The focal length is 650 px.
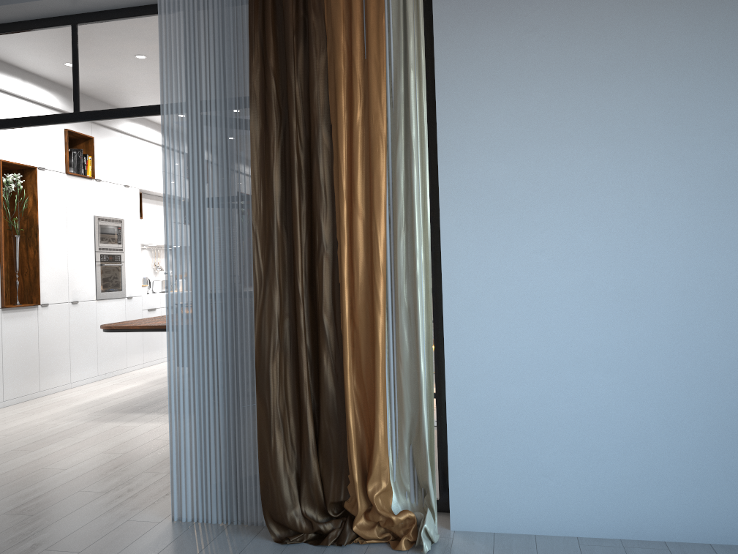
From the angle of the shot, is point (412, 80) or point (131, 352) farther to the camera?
point (131, 352)

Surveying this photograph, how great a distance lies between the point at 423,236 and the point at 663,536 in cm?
166

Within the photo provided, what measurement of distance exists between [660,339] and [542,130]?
105 cm

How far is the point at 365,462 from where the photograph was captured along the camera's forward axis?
299cm

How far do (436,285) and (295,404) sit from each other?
89 centimetres

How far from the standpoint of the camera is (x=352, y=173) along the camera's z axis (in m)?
2.99

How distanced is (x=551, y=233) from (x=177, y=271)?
1.81 meters

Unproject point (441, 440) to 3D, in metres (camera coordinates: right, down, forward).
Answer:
(0.36, 0.81, 3.23)

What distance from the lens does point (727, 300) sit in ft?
9.03

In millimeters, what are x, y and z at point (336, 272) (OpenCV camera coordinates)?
(-150, -21, 3016)

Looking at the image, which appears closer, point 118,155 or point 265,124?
point 265,124

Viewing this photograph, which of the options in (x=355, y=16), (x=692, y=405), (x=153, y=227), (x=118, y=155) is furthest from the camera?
(x=153, y=227)

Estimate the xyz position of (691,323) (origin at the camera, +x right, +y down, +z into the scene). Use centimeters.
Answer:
(138, 20, 278)

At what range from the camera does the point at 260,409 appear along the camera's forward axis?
2953 mm

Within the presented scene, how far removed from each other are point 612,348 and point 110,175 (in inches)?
271

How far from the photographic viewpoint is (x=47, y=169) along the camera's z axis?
6928 mm

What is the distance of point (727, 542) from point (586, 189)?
5.29ft

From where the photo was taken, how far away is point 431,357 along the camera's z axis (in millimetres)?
2943

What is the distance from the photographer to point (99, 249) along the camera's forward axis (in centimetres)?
835

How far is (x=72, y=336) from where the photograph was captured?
23.9 ft

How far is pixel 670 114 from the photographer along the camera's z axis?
278cm

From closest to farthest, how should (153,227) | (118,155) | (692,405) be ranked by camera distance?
(692,405) < (118,155) < (153,227)

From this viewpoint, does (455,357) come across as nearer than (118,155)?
Yes
